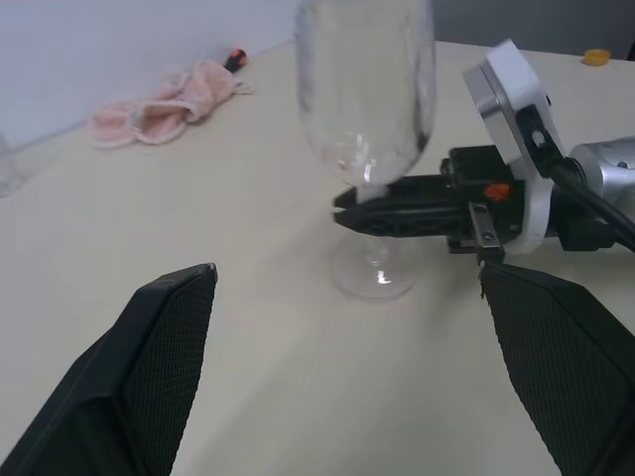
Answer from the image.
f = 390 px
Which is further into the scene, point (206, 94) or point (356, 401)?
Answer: Point (206, 94).
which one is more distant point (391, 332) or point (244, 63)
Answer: Point (244, 63).
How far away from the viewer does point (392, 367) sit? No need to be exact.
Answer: Approximately 24 cm.
